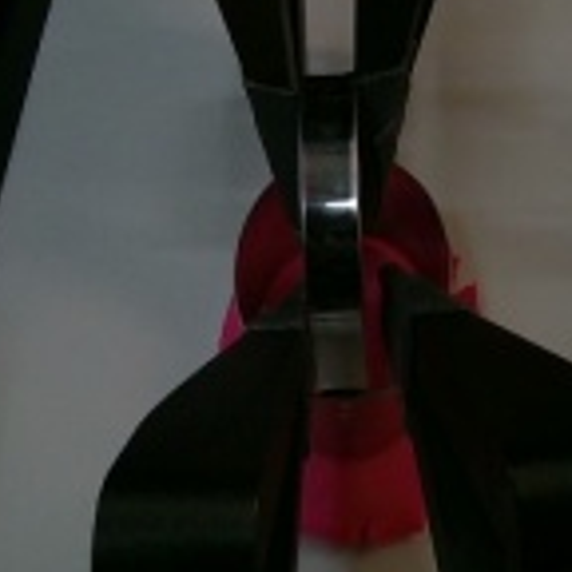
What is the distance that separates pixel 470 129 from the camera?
0.741 ft

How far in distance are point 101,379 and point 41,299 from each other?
3.3 cm

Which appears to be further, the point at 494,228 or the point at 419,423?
the point at 494,228

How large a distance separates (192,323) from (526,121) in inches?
5.27

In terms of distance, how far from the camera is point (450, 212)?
213mm

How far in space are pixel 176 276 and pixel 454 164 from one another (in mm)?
103

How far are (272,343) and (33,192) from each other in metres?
0.157

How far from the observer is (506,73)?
234mm

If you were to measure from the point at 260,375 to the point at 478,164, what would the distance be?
14.8cm

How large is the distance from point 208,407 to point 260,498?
19mm

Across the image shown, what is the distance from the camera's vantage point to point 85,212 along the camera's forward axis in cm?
22.7

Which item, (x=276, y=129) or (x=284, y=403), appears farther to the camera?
(x=276, y=129)

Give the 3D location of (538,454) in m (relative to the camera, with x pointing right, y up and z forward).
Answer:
(0.030, -0.015, 0.074)

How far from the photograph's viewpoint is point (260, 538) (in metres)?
0.074

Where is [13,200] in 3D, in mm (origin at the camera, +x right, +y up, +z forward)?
(-100, 24, 232)

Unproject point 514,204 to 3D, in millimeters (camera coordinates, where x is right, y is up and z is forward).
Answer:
(80, 21, 212)

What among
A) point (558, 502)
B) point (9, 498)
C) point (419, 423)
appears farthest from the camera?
point (9, 498)

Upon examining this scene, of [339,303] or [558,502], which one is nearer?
[558,502]

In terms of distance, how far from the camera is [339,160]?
0.138 m

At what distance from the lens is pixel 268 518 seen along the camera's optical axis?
79 millimetres

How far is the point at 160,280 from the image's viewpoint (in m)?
0.214

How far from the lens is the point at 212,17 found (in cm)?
25.7

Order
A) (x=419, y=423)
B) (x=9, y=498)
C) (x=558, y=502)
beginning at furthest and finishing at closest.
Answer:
(x=9, y=498), (x=419, y=423), (x=558, y=502)
